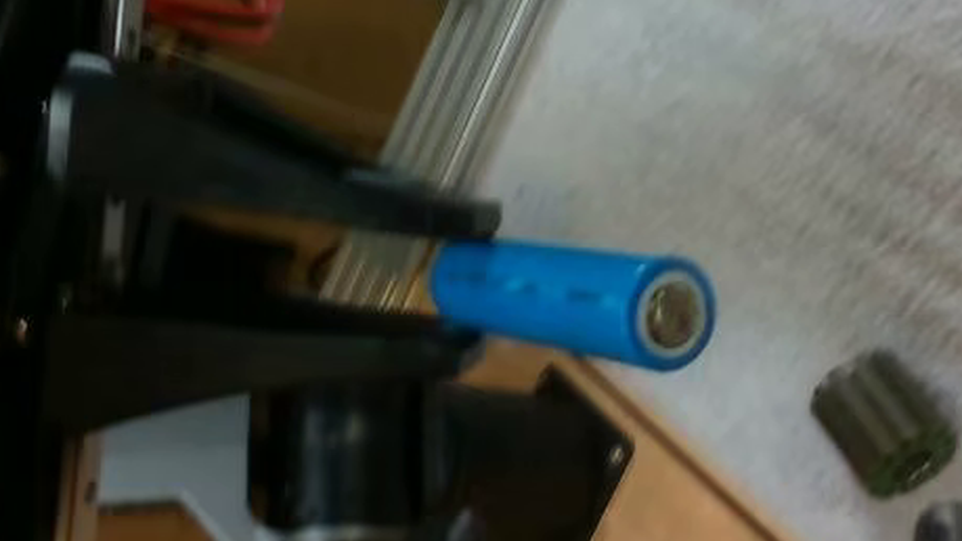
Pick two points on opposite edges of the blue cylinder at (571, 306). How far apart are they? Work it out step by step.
True span ≈ 1.7 cm
Opposite edges: (568, 349), (577, 248)
Span in the image = sqrt((577 - 568)^2 + (349 - 248)^2) = 101 px
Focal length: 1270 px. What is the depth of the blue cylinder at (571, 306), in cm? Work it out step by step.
Distance = focal length * true span / span in the image = 1270 * 1.7 / 101 = 21.4 cm
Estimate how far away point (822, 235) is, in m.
0.539
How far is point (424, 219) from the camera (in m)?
0.241
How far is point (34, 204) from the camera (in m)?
0.235
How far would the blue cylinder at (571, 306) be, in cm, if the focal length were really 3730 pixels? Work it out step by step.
Distance = focal length * true span / span in the image = 3730 * 1.7 / 101 = 62.8 cm
